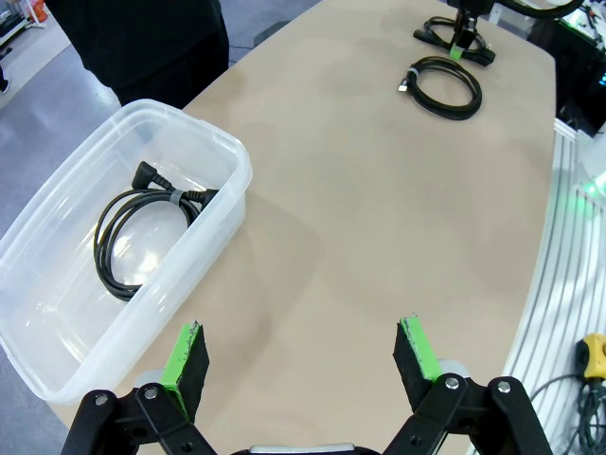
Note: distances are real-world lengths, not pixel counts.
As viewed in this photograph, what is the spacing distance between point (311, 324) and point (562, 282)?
0.53 meters

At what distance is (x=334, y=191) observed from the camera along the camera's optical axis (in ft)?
1.48

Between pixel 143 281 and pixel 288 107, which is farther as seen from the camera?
pixel 288 107

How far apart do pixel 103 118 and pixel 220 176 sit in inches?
72.06

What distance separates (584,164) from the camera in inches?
25.46

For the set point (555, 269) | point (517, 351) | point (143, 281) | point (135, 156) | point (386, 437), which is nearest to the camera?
point (386, 437)

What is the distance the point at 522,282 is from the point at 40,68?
3.29m

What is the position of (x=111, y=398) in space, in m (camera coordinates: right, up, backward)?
(-0.058, -0.050, -0.084)

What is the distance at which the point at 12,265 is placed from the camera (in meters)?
0.31

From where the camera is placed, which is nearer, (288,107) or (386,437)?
(386,437)

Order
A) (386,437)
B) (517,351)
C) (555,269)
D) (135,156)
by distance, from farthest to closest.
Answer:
(555,269), (517,351), (135,156), (386,437)

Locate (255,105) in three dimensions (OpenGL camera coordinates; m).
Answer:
(-0.077, 0.207, -0.528)

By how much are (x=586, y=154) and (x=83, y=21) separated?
1133 millimetres

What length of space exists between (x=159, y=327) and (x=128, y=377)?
0.08 meters

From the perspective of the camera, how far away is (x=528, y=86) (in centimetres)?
57.9

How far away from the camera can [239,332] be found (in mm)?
369

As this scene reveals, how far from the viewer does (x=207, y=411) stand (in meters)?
0.33

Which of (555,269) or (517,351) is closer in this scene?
(517,351)

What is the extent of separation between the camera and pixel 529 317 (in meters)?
0.51

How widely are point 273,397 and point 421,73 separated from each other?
0.59 m

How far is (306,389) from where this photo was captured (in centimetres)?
34.1

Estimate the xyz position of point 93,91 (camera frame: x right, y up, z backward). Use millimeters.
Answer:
(-1404, 952, -1863)

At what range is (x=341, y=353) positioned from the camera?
0.36 meters
